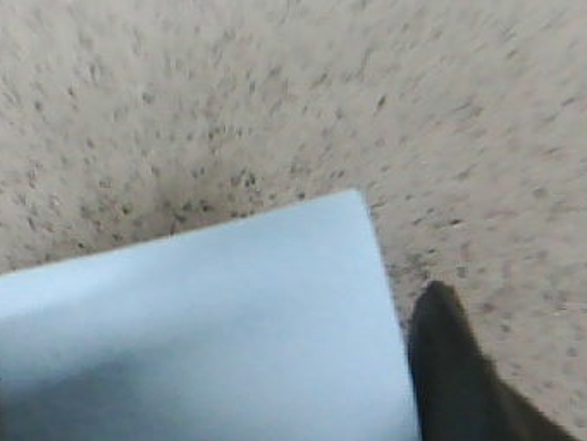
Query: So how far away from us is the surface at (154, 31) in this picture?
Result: The camera is separated from the surface at (154, 31) by 25.5 cm.
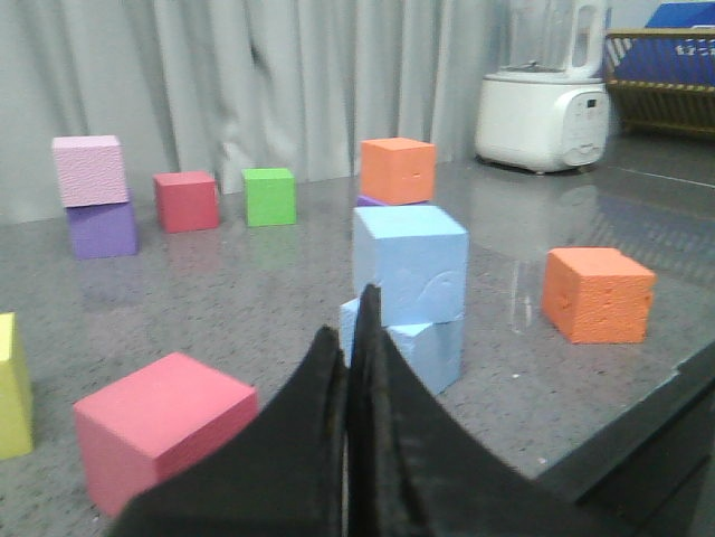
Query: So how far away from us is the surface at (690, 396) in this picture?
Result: The camera is separated from the surface at (690, 396) by 44.7 cm.
